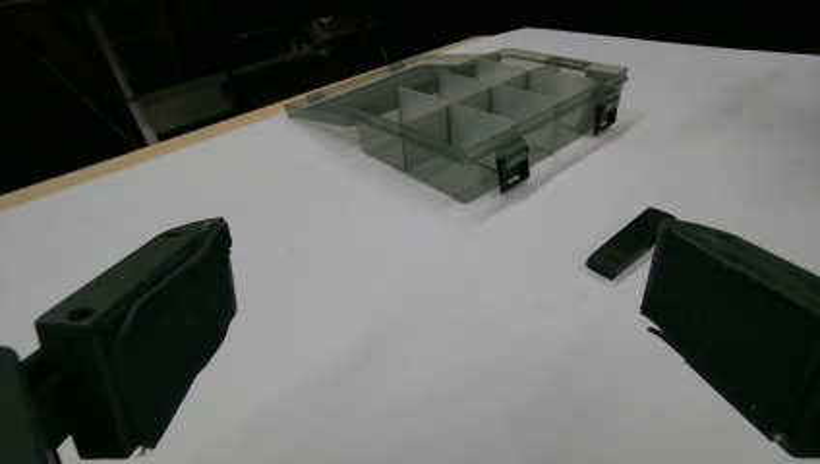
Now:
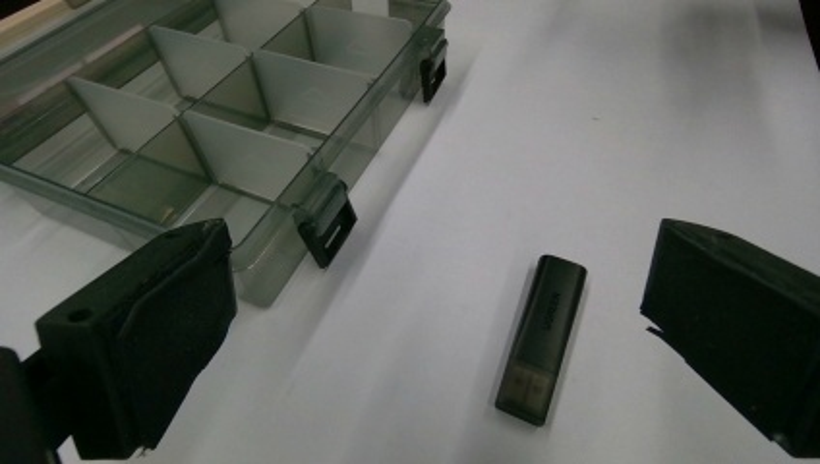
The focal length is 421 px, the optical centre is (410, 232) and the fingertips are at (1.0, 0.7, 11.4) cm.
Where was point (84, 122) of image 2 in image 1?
[393, 112]
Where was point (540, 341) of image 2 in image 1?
[627, 237]
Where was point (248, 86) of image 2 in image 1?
[483, 104]
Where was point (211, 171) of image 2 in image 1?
[451, 142]
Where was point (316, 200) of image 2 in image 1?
[510, 148]
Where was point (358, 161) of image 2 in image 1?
[538, 154]
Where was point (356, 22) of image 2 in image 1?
[559, 78]
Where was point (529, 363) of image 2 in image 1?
[615, 244]
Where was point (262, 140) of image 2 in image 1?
[489, 117]
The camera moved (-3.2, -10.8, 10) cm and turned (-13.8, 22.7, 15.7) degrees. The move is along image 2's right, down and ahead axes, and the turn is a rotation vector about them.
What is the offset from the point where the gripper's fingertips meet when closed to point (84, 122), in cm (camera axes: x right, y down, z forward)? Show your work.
In image 1: (393, 112)
Lens distortion: small
Without the rotation = (393, 112) rotated by (13.8, -22.7, -15.7) degrees = (144, 6)
Disparity in y = 6 - 122 = -116 px
Pixels from centre = 6 - 232 = -226 px
Depth = (focal length · move down - pixels from centre · move ahead) / disparity = (421 · (-10.8) - (-226) · 10) / (-116) = (-4546.8 - (-2260)) / (-116) = -2286.8 / (-116) = 19.7 cm
Right of the camera ≈ -15.4 cm
Down from the camera ≈ -5.2 cm
Offset = (right, down, depth) - fingertips = (-15.4, -5.2, 19.7) - (1.0, 0.7, 11.4) = (-16.4, -5.9, 8.3) cm
Between the fingers? no
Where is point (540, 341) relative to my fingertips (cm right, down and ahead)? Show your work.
In image 1: (627, 237)
Lens distortion: small
Without the rotation = (627, 237) rotated by (13.8, -22.7, -15.7) degrees = (430, 105)
Disparity in y = 105 - 341 = -236 px
Pixels from centre = 105 - 232 = -127 px
Depth = (focal length · move down - pixels from centre · move ahead) / disparity = (421 · (-10.8) - (-127) · 10) / (-236) = (-4546.8 - (-1270)) / (-236) = -3276.8 / (-236) = 13.9 cm
Right of the camera = (x - centre x) · depth / focal length = (540 - 410) · 13.9 / 421 = 4.3 cm
Down from the camera = (y - centre y) · depth / focal length = (341 - 232) · 13.9 / 421 = 3.6 cm
Offset = (right, down, depth) - fingertips = (4.3, 3.6, 13.9) - (1.0, 0.7, 11.4) = (3.3, 2.9, 2.5) cm
Between the fingers? no
